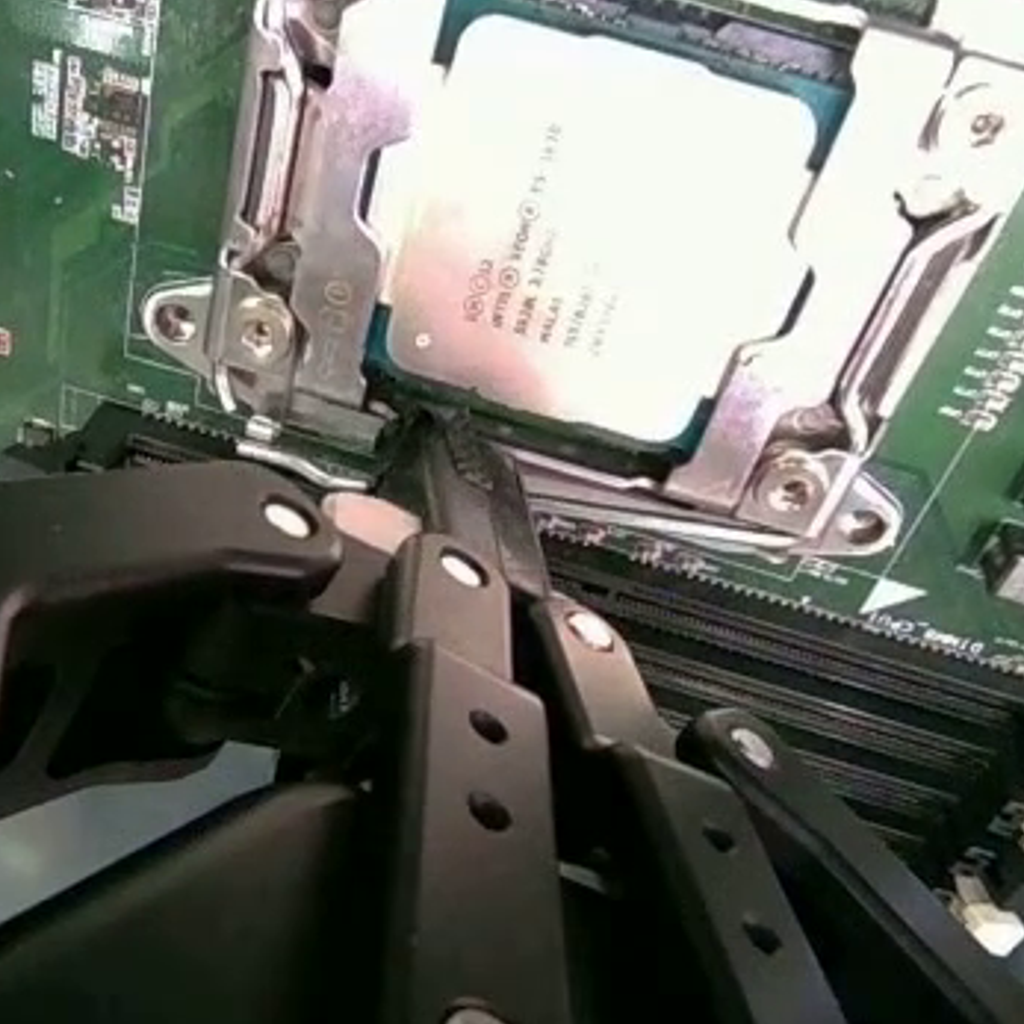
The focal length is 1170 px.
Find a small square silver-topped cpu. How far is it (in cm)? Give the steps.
Location: (606, 187)
Endpoints: (408, 182), (798, 288)
Apparent size = sqrt((798 - 408)^2 + (288 - 182)^2) = 404 px
Real size: about 4.6 cm
Distance = focal length * real size / apparent size = 1170 * 4.6 / 404 = 13.3 cm
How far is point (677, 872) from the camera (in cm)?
9.0
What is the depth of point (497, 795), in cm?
8.7
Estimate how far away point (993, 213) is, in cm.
12.4
